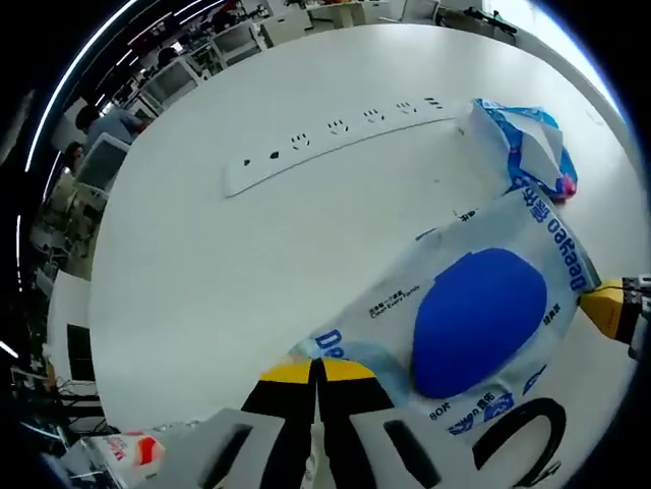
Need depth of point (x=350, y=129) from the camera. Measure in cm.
20.7

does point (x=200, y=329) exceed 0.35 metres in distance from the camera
no

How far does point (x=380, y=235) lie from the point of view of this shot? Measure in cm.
16.4

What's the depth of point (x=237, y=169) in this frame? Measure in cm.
23.0

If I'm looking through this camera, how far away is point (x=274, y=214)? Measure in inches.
7.7

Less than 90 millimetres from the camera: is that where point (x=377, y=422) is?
yes

